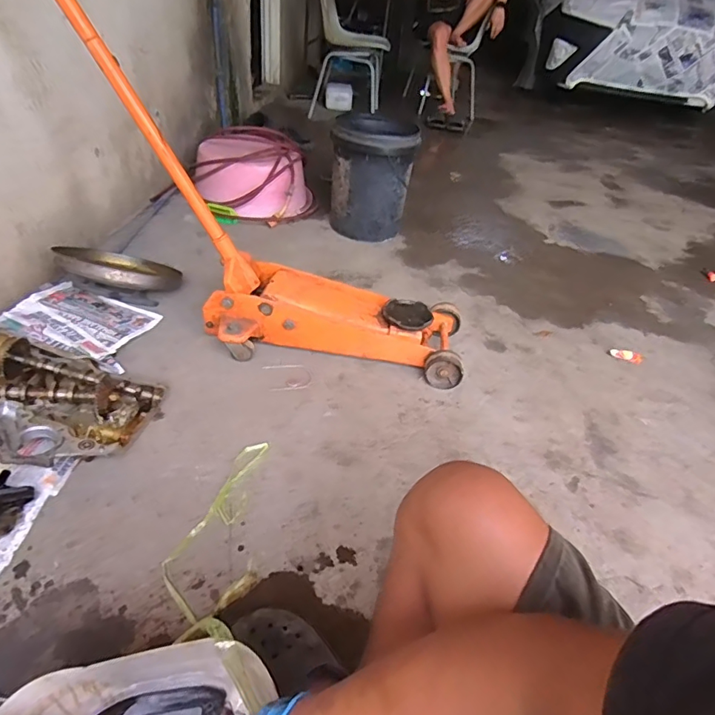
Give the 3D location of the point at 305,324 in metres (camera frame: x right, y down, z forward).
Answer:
(-0.131, -0.082, 1.209)

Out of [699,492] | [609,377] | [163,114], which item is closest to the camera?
[699,492]

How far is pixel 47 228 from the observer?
4.271 feet

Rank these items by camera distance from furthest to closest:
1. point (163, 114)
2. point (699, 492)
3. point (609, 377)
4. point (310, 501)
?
point (163, 114), point (609, 377), point (699, 492), point (310, 501)

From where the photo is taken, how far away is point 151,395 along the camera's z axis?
1027 millimetres

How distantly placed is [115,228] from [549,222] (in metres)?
1.809

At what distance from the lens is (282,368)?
1.218m

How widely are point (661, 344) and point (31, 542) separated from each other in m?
1.659

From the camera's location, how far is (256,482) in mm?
939

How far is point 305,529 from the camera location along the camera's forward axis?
0.878 m

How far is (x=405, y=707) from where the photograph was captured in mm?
332

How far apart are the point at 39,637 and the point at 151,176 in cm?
153.7

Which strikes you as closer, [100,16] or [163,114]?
[100,16]

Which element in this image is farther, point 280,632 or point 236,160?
point 236,160

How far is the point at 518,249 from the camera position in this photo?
1977 millimetres

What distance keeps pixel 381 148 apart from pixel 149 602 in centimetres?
140.9

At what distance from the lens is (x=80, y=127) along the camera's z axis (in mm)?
1342

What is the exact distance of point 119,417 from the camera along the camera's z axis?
96.5 centimetres

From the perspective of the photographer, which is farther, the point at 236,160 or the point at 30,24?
the point at 236,160

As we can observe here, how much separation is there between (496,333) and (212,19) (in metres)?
1.844

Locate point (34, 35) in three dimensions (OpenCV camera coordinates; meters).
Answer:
(-0.750, -0.748, 1.125)

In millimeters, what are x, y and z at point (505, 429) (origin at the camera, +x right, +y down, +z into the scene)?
(350, 170, 1148)

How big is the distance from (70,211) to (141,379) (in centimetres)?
62.7
